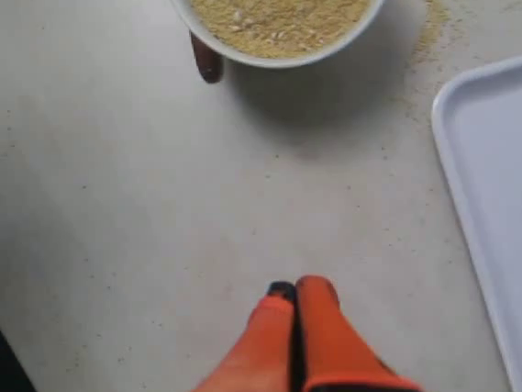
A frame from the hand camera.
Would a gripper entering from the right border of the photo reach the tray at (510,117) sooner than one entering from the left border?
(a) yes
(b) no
(a) yes
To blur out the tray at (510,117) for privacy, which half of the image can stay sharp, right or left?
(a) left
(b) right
(a) left
